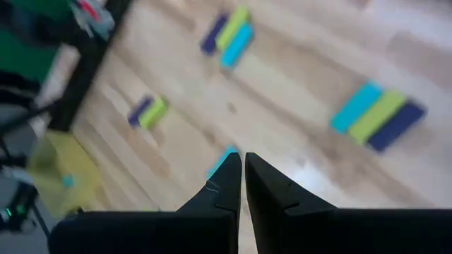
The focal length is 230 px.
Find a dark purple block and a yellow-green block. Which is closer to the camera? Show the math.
Dark purple block: at (209, 44), depth ≈ 42.0 cm
Yellow-green block: at (388, 105), depth ≈ 29.3 cm
Depths: 29.3 < 42.0
Closer: yellow-green block
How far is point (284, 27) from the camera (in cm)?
37.3
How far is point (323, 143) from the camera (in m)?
0.339
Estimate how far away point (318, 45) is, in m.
0.348
